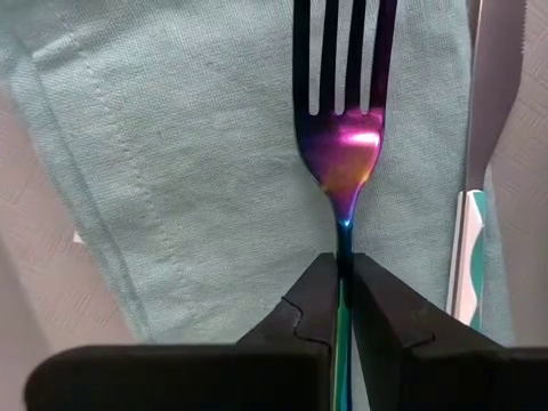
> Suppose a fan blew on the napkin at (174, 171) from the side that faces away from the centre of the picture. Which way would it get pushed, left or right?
right
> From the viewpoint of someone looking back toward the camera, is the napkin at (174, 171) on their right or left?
right
